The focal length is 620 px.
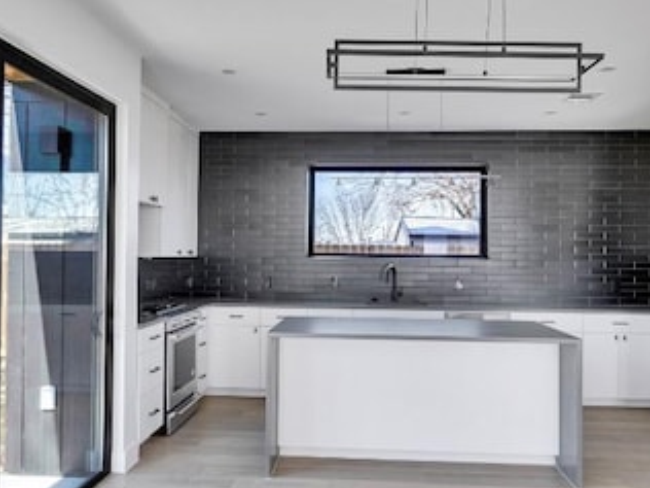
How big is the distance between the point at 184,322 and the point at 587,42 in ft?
11.3

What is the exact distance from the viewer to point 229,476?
3708 millimetres

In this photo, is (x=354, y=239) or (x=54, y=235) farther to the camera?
(x=354, y=239)

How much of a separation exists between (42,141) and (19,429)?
139 centimetres

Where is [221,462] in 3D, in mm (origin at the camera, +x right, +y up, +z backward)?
(-664, -1394, -3963)

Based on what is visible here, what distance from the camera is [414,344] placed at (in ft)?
12.7

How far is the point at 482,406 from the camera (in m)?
3.88

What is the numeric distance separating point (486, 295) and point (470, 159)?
1336 mm

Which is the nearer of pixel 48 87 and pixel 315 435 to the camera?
pixel 48 87

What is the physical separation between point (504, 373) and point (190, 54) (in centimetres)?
279

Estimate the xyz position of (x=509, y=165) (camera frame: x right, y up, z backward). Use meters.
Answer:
(1.78, 0.75, -6.09)

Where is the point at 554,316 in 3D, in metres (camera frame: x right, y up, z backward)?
(2.02, -0.64, -5.50)

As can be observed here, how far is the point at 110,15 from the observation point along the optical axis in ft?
10.8

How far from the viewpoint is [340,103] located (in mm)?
5127

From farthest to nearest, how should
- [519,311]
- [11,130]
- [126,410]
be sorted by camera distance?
[519,311] > [126,410] > [11,130]

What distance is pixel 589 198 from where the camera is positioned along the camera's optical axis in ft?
19.8

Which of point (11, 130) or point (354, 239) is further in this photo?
point (354, 239)

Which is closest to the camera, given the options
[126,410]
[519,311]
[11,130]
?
[11,130]

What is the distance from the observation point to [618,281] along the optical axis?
6019 millimetres

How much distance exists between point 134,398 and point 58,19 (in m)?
2.25

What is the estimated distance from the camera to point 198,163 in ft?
20.7

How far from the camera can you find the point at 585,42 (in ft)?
12.0

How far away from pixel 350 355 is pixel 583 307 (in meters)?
2.78
